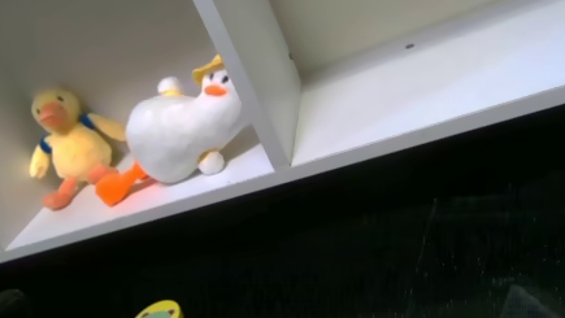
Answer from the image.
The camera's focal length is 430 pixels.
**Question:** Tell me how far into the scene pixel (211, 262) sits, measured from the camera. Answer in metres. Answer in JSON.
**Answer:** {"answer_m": 0.402}

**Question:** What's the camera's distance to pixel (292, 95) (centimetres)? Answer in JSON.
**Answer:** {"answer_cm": 40.5}

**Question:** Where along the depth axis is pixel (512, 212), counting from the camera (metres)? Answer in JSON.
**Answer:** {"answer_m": 0.323}

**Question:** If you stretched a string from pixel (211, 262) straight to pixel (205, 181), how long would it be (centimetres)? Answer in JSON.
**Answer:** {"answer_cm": 9.7}

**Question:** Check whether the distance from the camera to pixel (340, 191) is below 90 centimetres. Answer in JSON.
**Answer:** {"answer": true}

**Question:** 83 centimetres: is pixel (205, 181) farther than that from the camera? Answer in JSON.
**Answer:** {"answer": false}

